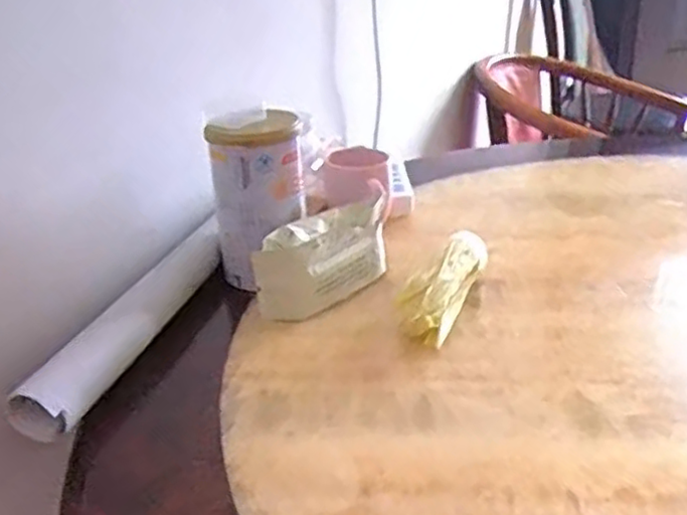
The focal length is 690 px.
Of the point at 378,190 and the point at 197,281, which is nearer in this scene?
the point at 197,281

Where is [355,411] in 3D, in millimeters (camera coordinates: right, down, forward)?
(10, 126, 567)

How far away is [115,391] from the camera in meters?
0.596

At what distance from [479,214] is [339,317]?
0.303 metres

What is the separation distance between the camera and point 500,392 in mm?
584

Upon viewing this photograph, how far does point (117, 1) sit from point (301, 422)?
447mm

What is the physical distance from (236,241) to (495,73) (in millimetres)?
1437

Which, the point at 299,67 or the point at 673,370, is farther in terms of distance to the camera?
the point at 299,67

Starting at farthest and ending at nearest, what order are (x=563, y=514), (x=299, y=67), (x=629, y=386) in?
(x=299, y=67)
(x=629, y=386)
(x=563, y=514)

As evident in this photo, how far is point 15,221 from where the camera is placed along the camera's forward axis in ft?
2.438

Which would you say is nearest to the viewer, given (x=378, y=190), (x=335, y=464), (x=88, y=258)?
(x=335, y=464)

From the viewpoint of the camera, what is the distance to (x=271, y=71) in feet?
3.624

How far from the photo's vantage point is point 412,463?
0.511m

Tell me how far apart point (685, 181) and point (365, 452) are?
2.395 feet

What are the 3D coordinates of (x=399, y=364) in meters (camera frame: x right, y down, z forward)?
(0.051, 0.097, 0.628)

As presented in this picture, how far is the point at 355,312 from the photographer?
2.356 feet

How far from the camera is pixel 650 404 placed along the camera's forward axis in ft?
1.864

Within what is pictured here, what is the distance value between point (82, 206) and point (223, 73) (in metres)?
0.306

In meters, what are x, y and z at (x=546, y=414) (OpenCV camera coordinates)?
(0.161, 0.125, 0.554)

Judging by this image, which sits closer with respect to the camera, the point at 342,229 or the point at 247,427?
the point at 247,427

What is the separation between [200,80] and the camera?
95.8 centimetres

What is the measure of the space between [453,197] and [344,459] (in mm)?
522

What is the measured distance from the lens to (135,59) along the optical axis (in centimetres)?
78.2
